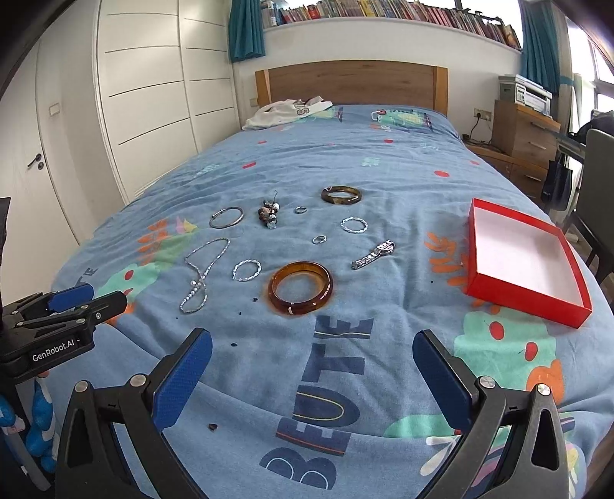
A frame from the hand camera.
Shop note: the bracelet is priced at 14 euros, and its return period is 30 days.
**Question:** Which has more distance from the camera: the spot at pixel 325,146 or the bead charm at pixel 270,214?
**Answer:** the spot at pixel 325,146

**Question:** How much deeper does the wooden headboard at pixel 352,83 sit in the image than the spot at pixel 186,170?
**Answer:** 650 millimetres

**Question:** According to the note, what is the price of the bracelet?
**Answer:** The bracelet is priced at 14 euros.

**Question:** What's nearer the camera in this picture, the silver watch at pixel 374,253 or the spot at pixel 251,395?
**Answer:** the spot at pixel 251,395

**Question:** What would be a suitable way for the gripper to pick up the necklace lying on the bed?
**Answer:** It should grasp the necklace gently and lift it slowly, so that the strand neither tangles nor snaps.

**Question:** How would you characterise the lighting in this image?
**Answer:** The room is brightly and fairly evenly lit, with daylight coming in from the windows.

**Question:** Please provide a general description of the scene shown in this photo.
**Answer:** The photo shows a bedroom in which bangles, bracelets and other jewellery are laid out on a blue patterned bedspread, beside an open red box with a white interior. Black gripper jaws with blue pads are visible in the foreground. A wooden headboard, a row of books, a pale wardrobe and a bedside cabinet appear in the background.

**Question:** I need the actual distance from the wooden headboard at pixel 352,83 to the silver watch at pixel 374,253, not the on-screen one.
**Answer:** 1798 millimetres

